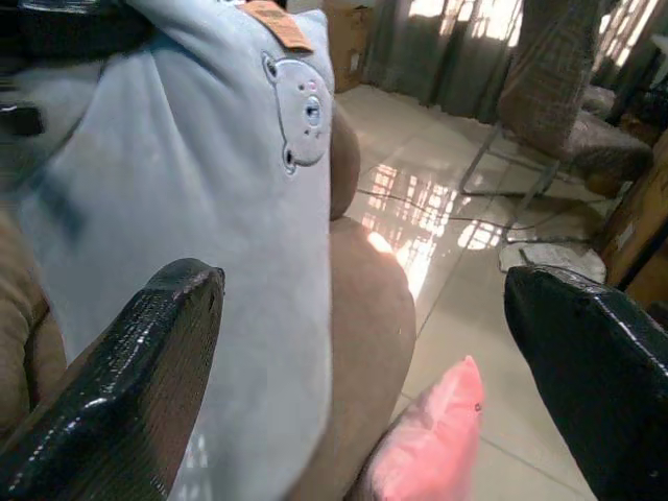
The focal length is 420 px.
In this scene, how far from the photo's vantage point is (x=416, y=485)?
475mm

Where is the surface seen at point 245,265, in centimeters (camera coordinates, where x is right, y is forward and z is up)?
(-5.1, 24.7, -1.0)

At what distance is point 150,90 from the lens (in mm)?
211

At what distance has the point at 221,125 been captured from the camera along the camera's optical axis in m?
0.223

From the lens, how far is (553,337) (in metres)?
0.084

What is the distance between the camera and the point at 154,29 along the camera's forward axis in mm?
208

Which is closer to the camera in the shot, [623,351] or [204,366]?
[623,351]

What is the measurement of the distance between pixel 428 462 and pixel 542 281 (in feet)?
1.573

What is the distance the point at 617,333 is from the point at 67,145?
9.06 inches

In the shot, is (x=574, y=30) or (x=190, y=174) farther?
(x=574, y=30)

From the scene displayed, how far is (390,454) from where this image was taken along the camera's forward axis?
19.82 inches

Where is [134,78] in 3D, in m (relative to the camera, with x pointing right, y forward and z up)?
(-0.099, 0.208, 0.084)

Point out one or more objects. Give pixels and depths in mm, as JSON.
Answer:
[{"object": "pink pillow", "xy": [433, 445], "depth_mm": 515}]

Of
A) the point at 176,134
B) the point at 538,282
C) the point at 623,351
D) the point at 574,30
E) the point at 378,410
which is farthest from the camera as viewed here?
the point at 574,30

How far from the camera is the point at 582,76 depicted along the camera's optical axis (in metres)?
1.181

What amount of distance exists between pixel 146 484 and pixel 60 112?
0.626 ft

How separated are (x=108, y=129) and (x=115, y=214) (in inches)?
1.64

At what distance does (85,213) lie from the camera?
21.3 centimetres
